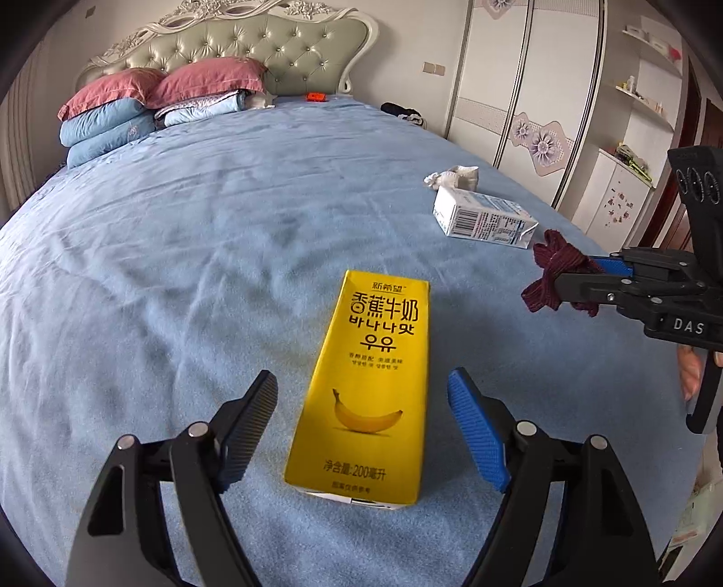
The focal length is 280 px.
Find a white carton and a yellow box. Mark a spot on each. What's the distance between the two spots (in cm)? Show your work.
White carton: at (465, 215), depth ≈ 25.1 cm
Yellow box: at (357, 447), depth ≈ 9.1 cm
Difference in the image plane ≈ 17.2 cm
Depth difference = 25.1 - 9.1 = 16.0 cm
Distance = √(difference in the image plane² + depth difference²) = √(17.2² + 16.0²) = 23.5 cm
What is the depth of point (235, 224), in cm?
26.1
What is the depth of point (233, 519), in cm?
9.0
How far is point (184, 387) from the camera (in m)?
0.135
